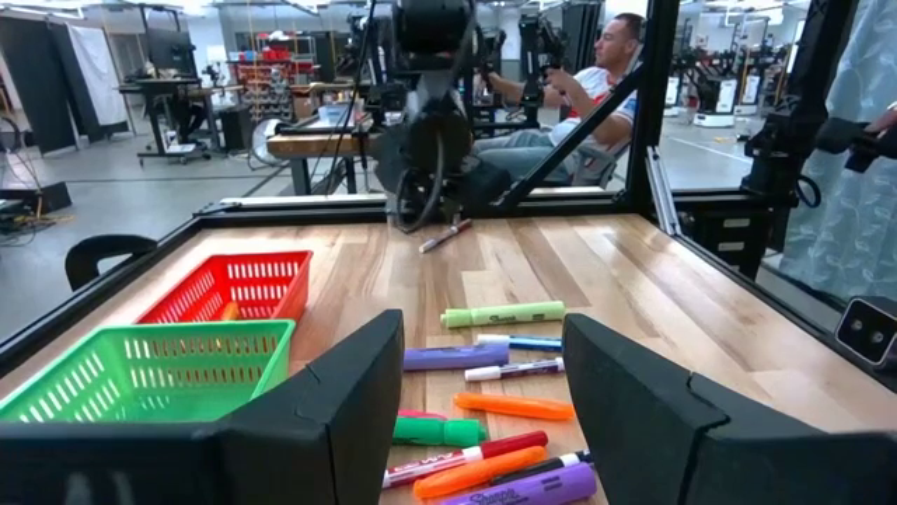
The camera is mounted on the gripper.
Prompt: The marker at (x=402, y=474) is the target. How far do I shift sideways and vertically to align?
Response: Left by 4.1 cm, down by 16.7 cm

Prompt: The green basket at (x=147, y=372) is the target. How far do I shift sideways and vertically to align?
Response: Left by 25.1 cm, down by 15.1 cm

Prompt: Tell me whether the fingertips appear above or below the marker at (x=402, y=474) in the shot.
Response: Above

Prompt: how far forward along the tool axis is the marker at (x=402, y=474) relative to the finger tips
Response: Approx. 12.1 cm

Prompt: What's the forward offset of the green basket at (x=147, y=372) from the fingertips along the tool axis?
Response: Approx. 20.6 cm

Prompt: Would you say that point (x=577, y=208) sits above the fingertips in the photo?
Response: Yes

